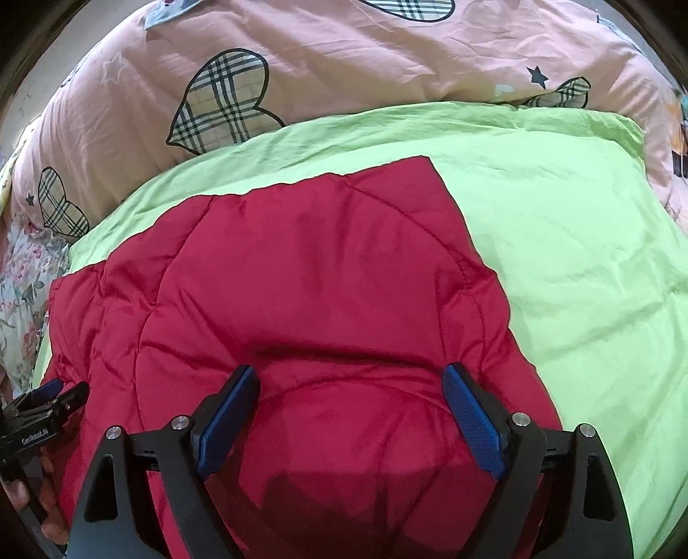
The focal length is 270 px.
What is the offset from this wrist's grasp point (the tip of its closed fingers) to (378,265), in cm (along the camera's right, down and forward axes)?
(1.4, -5.0, 0.1)

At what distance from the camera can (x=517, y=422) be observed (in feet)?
0.21

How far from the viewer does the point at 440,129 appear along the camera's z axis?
0.28m

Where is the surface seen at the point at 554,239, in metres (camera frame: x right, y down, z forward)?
(0.178, -0.048, 0.175)

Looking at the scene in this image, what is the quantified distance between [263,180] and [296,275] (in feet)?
0.77

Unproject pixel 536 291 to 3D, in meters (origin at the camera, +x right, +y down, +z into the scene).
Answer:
(0.137, -0.002, 0.158)

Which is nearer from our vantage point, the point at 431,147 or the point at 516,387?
the point at 516,387

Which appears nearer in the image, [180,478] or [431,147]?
[180,478]

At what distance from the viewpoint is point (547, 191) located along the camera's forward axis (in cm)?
20.5

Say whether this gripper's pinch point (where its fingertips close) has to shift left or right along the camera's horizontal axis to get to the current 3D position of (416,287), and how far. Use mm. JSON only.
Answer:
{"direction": "right", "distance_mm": 32}

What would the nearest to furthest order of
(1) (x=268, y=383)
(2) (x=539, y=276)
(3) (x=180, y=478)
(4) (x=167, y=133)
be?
(3) (x=180, y=478)
(1) (x=268, y=383)
(2) (x=539, y=276)
(4) (x=167, y=133)

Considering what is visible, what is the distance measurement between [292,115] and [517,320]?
0.35 meters

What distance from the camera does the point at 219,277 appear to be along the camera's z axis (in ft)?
0.43

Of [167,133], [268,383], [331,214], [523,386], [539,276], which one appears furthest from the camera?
[167,133]

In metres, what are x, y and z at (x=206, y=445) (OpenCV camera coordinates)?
(-0.042, 0.045, 0.062)

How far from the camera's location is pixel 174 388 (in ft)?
0.35

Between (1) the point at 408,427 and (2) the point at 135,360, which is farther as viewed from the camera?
(2) the point at 135,360

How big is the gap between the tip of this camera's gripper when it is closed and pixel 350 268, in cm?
4.9

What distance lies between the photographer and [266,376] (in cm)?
11.7

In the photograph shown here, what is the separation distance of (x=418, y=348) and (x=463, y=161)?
0.24 m

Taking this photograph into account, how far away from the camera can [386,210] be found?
0.473ft

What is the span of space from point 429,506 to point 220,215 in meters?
0.19

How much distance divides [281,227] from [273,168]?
217mm

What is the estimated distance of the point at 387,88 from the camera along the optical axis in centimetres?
26.9

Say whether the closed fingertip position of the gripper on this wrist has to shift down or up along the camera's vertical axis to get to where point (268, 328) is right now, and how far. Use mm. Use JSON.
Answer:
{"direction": "up", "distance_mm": 21}

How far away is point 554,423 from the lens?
0.265 feet

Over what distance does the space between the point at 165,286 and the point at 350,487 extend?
14.7 cm
